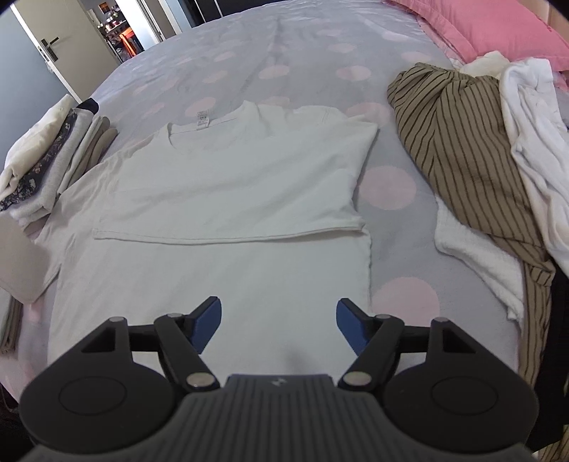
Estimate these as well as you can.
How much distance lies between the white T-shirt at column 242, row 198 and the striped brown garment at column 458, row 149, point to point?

11.2 inches

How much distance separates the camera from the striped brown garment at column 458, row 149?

10.0 inches

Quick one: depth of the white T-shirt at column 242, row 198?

13.6 inches

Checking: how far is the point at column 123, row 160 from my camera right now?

18.7 inches

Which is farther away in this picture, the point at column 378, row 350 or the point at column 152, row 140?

The point at column 152, row 140

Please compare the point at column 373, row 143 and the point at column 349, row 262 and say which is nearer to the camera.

The point at column 349, row 262

